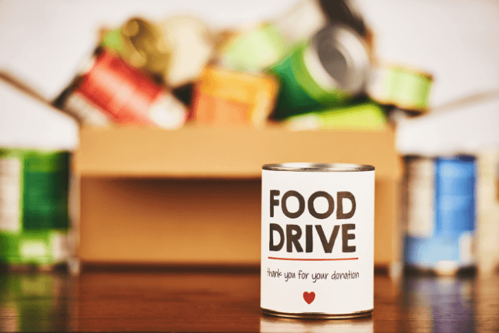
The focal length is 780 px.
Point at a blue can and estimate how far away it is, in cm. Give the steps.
Position in the image: (440, 213)
Opposite edges: (437, 272), (442, 158)
Span in the image = √((442 − 437)² + (272 − 158)²) = 114 px
Physical span ≈ 11.3 cm
Depth = focal length × physical span / span in the image = 780 × 11.3 / 114 = 77.3 cm
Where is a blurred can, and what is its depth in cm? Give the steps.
Position in the image: (120, 96)
Opposite edges: (72, 85), (185, 112)
Span in the image = √((185 − 72)² + (112 − 85)²) = 116 px
Physical span ≈ 11.1 cm
Depth = focal length × physical span / span in the image = 780 × 11.1 / 116 = 74.6 cm
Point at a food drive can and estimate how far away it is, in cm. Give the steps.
Position in the image: (318, 240)
Opposite edges: (316, 163), (318, 318)
Span in the image = √((318 − 316)² + (318 − 163)²) = 155 px
Physical span ≈ 11.5 cm
Depth = focal length × physical span / span in the image = 780 × 11.5 / 155 = 57.9 cm
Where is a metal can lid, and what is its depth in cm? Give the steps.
Position in the image: (318, 167)
Opposite edges: (261, 167), (373, 167)
Span in the image = 373 − 261 = 112 px
Physical span ≈ 8.6 cm
Depth = focal length × physical span / span in the image = 780 × 8.6 / 112 = 59.9 cm
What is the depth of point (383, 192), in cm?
77.6
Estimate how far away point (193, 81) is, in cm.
79.9
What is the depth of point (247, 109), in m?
0.77
